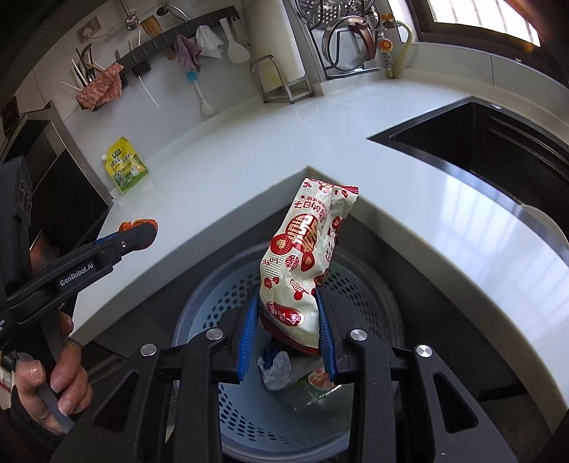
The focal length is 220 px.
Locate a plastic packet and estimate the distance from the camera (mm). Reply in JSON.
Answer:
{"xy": [316, 381], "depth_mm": 347}

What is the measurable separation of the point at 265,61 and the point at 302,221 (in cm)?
63.2

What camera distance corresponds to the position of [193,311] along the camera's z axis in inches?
10.51

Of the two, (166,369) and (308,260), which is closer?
(166,369)

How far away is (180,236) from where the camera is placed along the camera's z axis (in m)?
0.254

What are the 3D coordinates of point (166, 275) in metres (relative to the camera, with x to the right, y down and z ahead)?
(-0.156, 0.042, 0.254)

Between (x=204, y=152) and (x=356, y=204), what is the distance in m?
0.425

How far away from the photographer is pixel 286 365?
34.4 centimetres

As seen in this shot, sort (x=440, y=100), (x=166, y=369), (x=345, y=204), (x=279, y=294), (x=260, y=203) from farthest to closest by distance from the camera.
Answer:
(x=440, y=100) > (x=260, y=203) > (x=345, y=204) > (x=279, y=294) > (x=166, y=369)

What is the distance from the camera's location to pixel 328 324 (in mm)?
85

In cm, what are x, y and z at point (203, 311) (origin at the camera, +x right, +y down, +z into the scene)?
(-11.5, 9.6, 28.1)

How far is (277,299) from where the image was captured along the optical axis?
0.101m

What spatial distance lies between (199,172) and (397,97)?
46.6 centimetres

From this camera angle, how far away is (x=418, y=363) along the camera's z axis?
57 millimetres

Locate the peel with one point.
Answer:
(131, 225)

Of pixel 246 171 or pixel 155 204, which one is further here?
pixel 155 204

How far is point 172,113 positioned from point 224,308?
67.1cm

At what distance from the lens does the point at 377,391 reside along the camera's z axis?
48 mm

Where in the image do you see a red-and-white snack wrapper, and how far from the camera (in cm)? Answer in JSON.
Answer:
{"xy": [304, 263], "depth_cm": 10.8}

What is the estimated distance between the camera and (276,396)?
34.9cm
